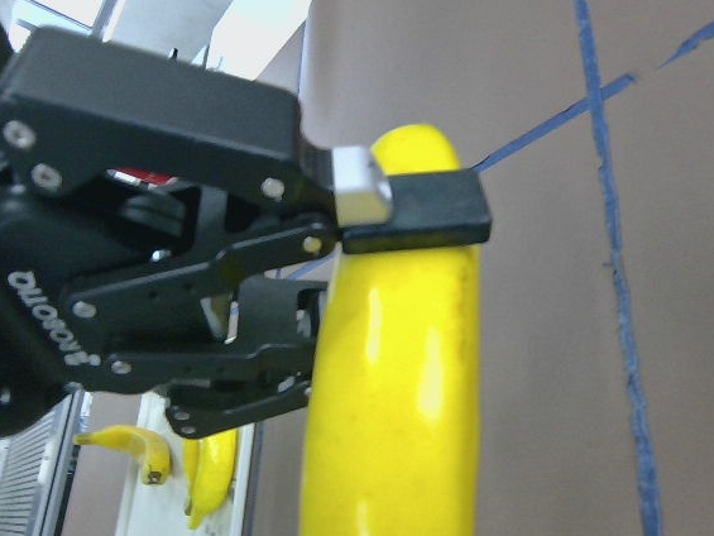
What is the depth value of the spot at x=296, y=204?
14 centimeters.
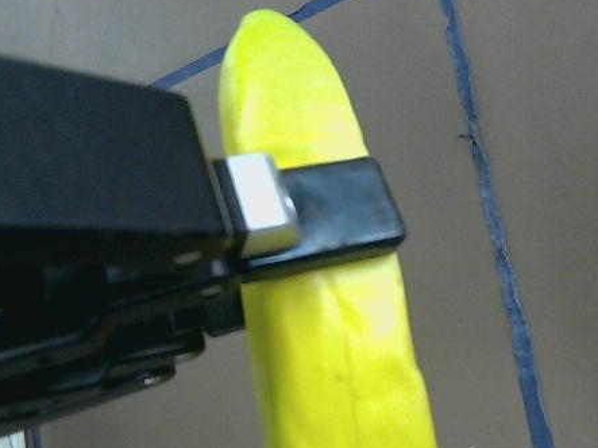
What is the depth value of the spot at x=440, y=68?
34 centimeters.
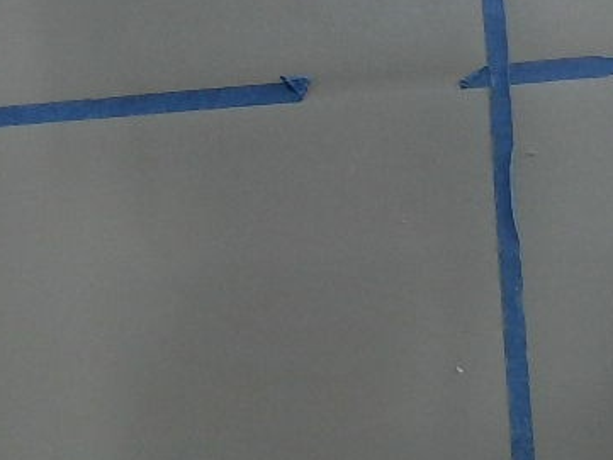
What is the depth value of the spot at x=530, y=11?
36 centimeters.
